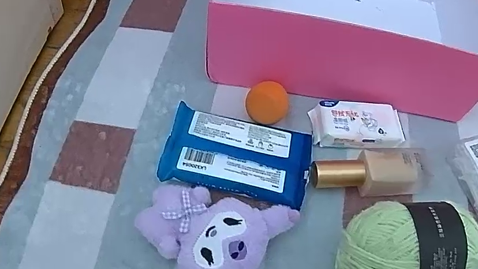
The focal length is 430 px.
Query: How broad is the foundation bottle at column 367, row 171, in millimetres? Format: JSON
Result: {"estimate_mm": 41}
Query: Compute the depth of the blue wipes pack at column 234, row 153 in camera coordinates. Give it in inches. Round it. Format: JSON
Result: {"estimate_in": 14}
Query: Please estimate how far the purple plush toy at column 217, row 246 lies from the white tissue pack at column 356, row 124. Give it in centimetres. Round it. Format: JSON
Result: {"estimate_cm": 19}
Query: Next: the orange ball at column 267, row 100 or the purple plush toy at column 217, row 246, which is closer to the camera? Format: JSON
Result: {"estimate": "purple plush toy"}
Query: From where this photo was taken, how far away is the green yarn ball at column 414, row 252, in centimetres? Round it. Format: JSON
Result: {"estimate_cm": 26}
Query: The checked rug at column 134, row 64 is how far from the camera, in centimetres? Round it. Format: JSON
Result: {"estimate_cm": 44}
